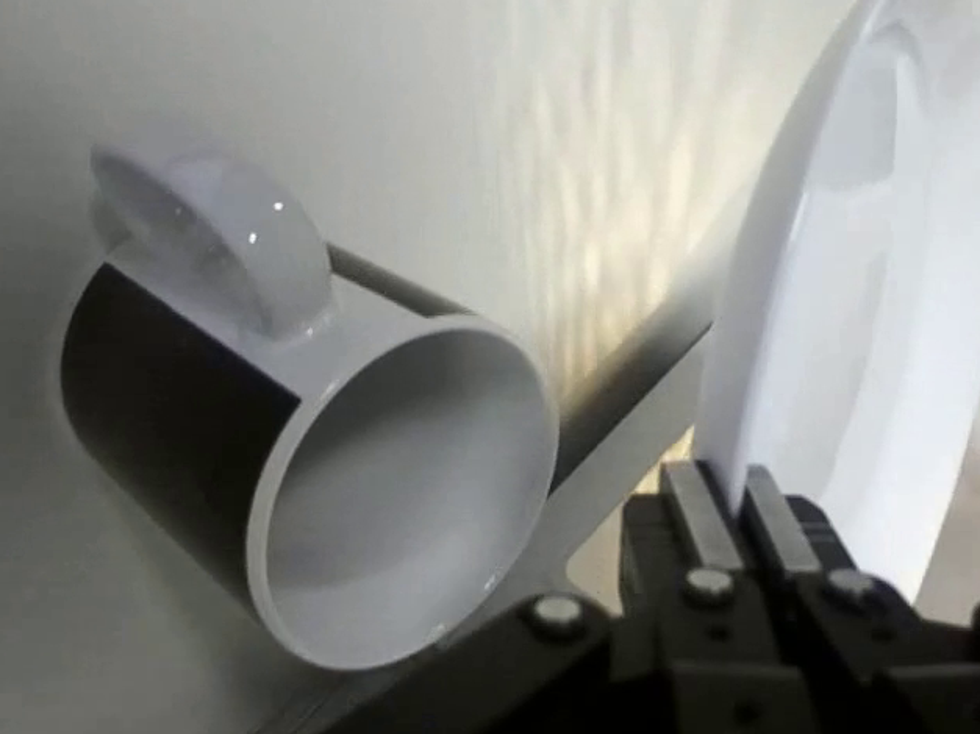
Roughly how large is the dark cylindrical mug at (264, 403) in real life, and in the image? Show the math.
Physical size ≈ 12.8 cm
Edge pixels: (86, 287), (510, 564)
Size in the image = √((510 − 86)² + (564 − 287)²) = 506 px
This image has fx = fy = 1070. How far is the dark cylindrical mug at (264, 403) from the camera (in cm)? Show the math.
Distance from the camera = focal length × physical size / size in the image = 1070 × 12.8 / 506 = 27.1 cm
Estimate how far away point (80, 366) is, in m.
0.271
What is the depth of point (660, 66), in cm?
39.7
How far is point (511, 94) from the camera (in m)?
0.352
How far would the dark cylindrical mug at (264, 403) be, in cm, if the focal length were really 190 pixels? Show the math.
Distance from the camera = focal length × physical size / size in the image = 190 × 12.8 / 506 = 4.8 cm
